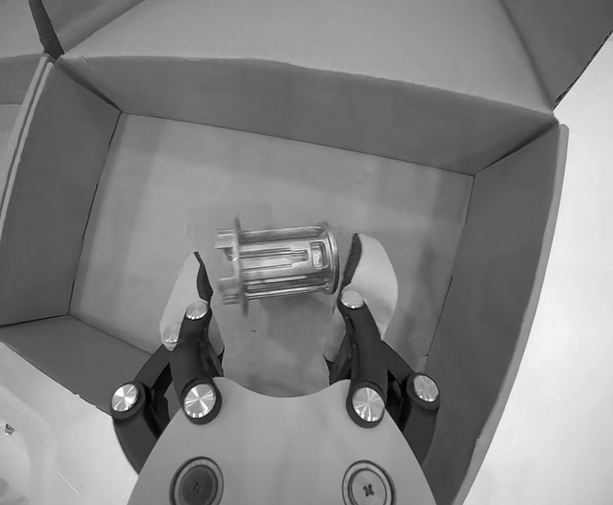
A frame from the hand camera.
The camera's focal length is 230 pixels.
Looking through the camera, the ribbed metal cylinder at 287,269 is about 12.2 cm away.
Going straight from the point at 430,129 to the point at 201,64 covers 14.4 cm.
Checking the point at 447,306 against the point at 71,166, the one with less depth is the point at 447,306.
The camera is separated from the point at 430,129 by 13.1 cm.
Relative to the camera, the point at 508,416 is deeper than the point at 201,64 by 2.4 cm.
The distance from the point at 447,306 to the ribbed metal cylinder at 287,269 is 12.1 cm.
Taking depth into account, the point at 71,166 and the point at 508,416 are 40.9 cm apart.
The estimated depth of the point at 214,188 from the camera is 19.7 cm.
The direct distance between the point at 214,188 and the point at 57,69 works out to 14.4 cm.
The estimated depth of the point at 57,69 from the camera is 15.7 cm.
